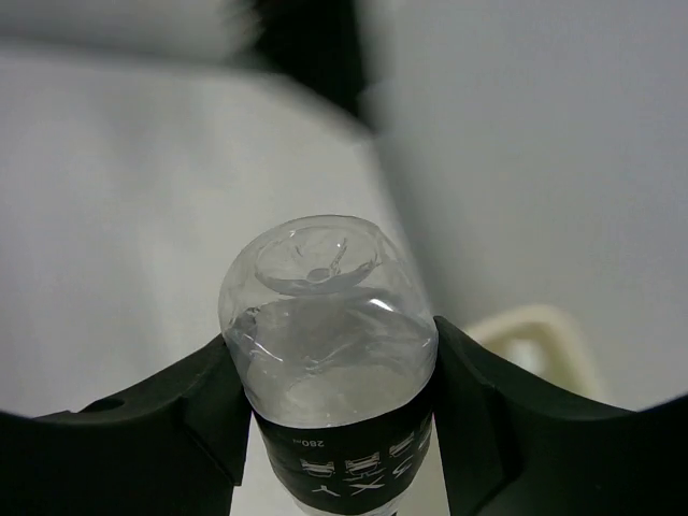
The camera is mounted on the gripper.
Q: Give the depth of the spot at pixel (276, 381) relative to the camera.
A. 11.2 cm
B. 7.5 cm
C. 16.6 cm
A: A.
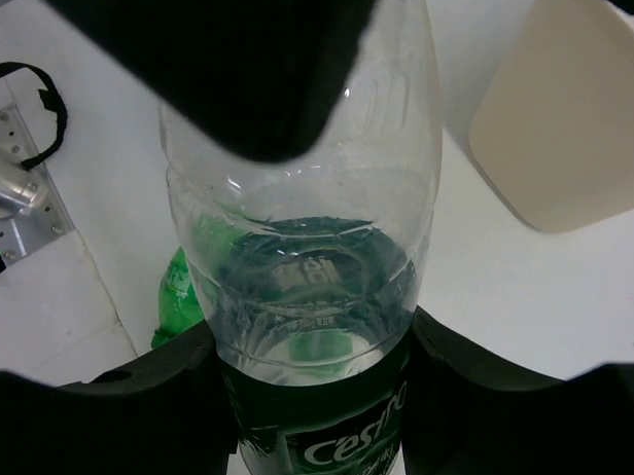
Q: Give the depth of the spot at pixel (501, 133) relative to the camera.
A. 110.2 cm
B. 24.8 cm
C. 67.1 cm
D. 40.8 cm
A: D.
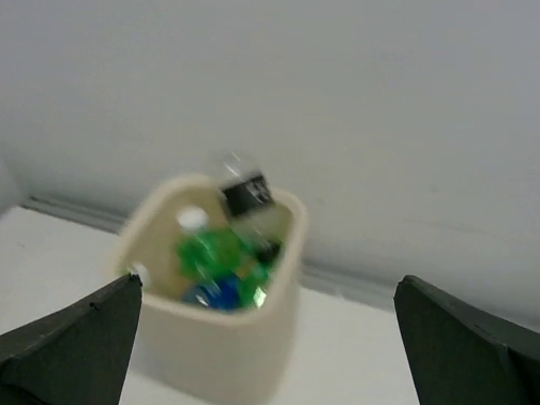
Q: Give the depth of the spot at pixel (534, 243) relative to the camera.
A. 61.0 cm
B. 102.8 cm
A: A.
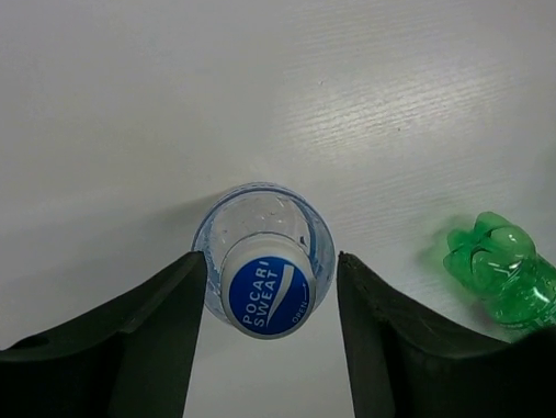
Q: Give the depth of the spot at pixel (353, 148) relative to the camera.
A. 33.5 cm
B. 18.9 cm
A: A.
